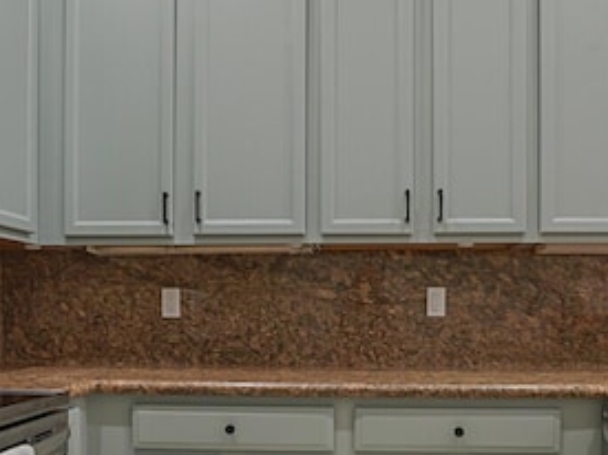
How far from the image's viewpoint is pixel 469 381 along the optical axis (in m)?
2.09

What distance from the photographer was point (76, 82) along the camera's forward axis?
2469 millimetres

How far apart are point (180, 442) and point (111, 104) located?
4.03 feet

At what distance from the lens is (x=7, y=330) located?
107 inches

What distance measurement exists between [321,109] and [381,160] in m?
0.27

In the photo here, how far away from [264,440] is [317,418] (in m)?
0.18

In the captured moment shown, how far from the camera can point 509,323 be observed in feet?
8.30

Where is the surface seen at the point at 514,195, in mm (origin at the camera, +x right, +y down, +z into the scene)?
(736, -105, 2284)

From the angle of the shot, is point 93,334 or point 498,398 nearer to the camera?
point 498,398

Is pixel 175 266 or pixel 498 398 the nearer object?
pixel 498 398

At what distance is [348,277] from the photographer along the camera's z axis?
260cm

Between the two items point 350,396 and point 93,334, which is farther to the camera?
point 93,334

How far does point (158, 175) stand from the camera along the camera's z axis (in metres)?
2.40

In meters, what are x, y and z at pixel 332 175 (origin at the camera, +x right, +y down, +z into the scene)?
(0.10, -0.17, 2.34)

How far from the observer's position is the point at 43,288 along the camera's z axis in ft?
8.92

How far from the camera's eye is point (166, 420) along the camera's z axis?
6.73 feet

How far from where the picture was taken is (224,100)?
2401mm

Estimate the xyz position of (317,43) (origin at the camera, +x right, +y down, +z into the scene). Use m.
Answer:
(0.05, -0.64, 2.39)

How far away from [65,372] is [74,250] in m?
0.55

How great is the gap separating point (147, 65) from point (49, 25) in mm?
381

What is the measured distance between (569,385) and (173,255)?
1562 mm
